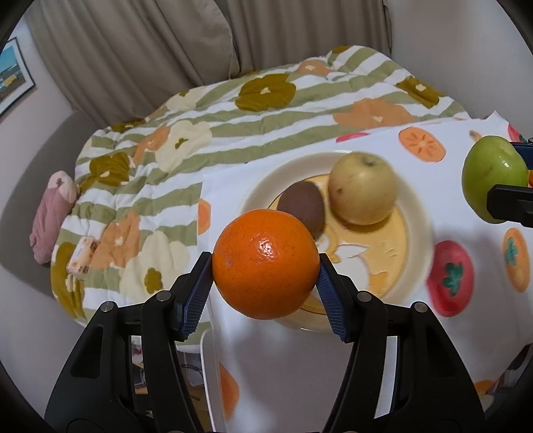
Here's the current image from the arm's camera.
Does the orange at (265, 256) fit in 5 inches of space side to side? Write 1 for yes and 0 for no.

1

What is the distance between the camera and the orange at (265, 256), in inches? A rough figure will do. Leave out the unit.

3

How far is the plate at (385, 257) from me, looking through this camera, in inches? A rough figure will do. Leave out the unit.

7

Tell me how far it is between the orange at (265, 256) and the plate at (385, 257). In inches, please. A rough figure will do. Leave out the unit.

6

